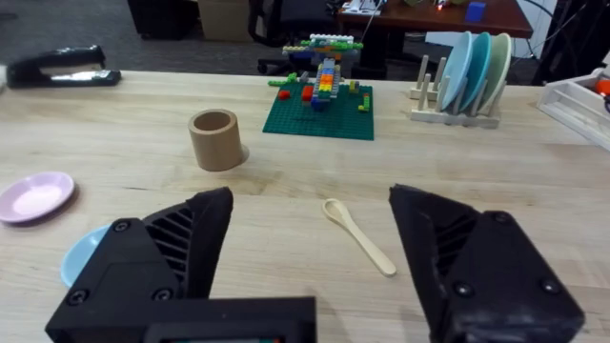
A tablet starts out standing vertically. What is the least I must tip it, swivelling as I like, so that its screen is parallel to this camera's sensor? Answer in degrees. roughly 41°
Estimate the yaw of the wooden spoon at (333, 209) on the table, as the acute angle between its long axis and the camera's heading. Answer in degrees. roughly 30°
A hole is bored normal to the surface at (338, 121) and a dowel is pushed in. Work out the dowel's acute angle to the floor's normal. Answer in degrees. roughly 1°
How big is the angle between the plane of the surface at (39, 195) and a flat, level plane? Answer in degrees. roughly 1°
